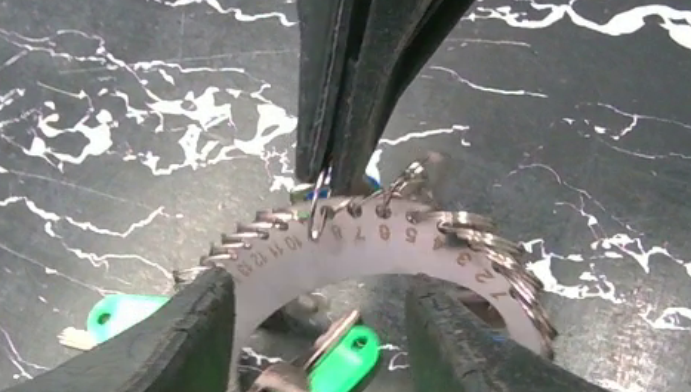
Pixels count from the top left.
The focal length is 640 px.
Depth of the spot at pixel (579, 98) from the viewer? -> The scene depth at the spot at pixel (579, 98) is 28.8cm.
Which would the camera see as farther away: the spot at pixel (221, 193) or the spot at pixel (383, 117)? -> Between the spot at pixel (221, 193) and the spot at pixel (383, 117), the greater distance from the camera belongs to the spot at pixel (221, 193).
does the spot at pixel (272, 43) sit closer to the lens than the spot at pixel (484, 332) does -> No.
